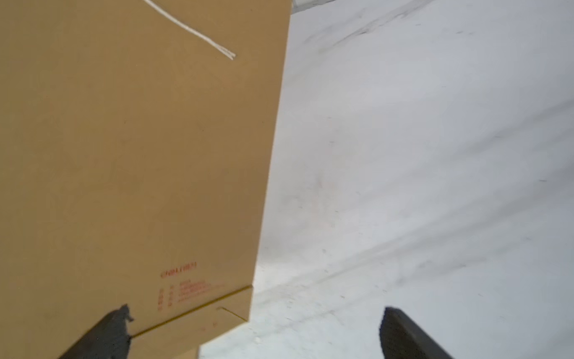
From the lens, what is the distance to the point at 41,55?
0.360 feet

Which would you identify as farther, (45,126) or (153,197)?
(153,197)

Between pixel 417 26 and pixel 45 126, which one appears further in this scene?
pixel 417 26

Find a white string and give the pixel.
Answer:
(166,14)

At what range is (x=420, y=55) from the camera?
425mm

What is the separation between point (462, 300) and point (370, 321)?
0.091m

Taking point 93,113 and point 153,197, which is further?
point 153,197

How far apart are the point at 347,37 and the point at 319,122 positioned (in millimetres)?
157

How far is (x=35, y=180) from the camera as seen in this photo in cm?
12.5

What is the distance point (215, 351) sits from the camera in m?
0.354

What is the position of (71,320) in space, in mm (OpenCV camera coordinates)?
(-130, 79, 159)

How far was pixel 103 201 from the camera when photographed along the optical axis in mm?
150

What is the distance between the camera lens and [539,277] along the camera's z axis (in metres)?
0.301

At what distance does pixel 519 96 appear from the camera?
366 millimetres

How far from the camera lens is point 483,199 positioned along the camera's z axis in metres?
0.337

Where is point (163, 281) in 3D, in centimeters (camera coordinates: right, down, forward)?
(-8.8, 6.7, 19.2)

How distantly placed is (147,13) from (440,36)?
16.91 inches

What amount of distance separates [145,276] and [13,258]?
7.3 centimetres
